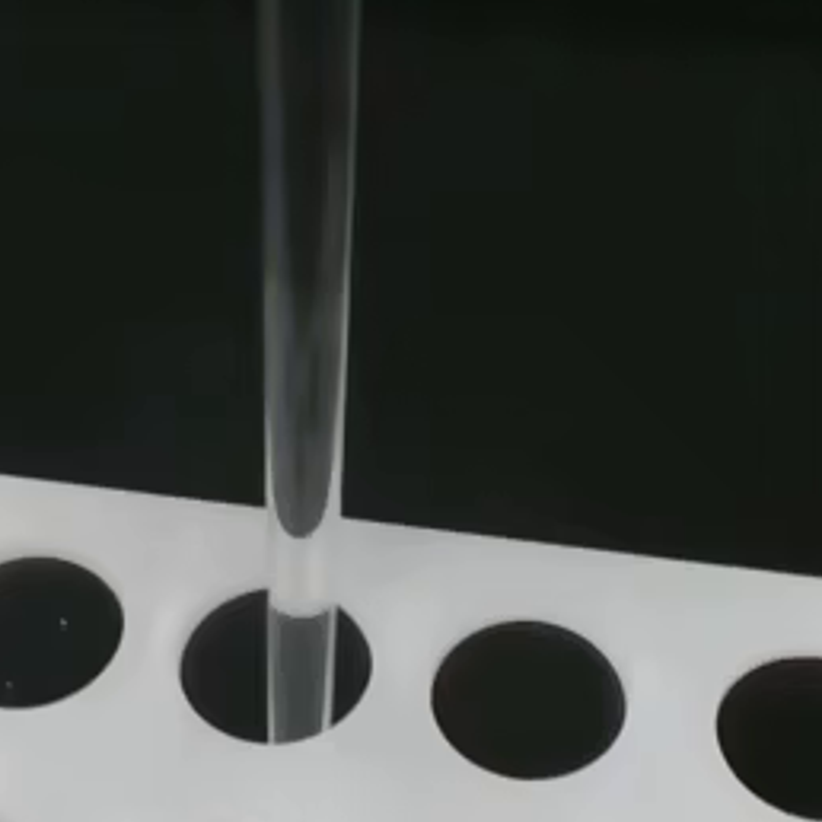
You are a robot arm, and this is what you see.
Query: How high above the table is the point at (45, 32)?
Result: 0.0 centimetres
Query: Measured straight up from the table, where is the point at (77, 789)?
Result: 8.8 centimetres
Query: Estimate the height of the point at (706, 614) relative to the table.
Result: 8.9 centimetres
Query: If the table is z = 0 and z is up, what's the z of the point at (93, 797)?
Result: 8.8 centimetres
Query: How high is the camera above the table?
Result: 27.3 centimetres
